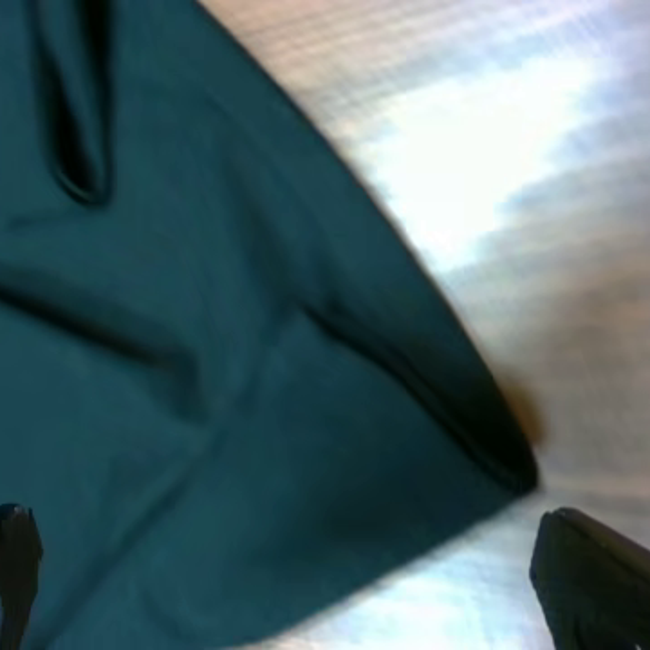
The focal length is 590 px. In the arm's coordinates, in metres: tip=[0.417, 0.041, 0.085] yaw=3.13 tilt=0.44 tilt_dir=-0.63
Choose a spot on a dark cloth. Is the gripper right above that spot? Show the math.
Dark cloth: pixel (83, 309)
Going straight down, the gripper lands at: (395, 385)
Gap right in the image ≈ -0.118 m
Gap up in the image ≈ 0.017 m
Image right, in the arm's axes = (cos(yaw), sin(yaw)) = (cos(3.13), sin(3.13)) = (-1.000, 0.012)
Image up, in the arm's axes = (-sin(yaw), cos(yaw)) = (-0.012, -1.000)
Move = gap right × image right + gap up × image up = -0.118 × (-1.000, 0.012) + 0.017 × (-0.012, -1.000) = (0.118, -0.018) m
Goal = tip + move = (0.417, 0.041) + (0.118, -0.018) = (0.535, 0.023) m
Distance to move = √(0.118² + (-0.018)²) = 0.119 m
Lined up (within 0.02 m)? 0.119 ≥ 0.02, so no
